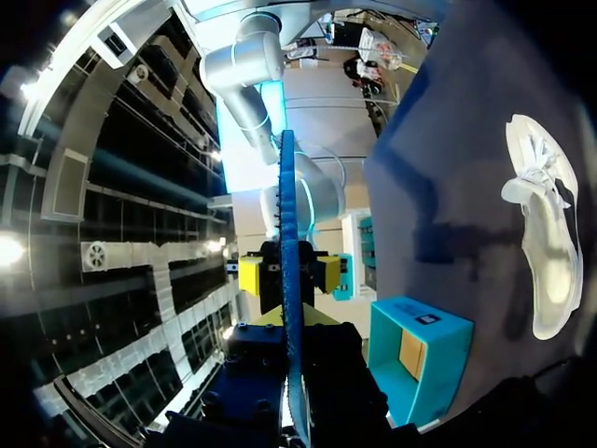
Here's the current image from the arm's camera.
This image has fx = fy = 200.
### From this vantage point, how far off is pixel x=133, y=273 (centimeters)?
Around 297 cm

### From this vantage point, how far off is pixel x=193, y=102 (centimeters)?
Around 448 cm

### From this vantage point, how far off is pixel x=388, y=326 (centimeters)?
Around 60 cm

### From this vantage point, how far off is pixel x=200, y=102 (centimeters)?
Around 475 cm

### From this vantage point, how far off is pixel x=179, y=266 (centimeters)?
Around 443 cm

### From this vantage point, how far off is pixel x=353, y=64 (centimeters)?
Around 181 cm

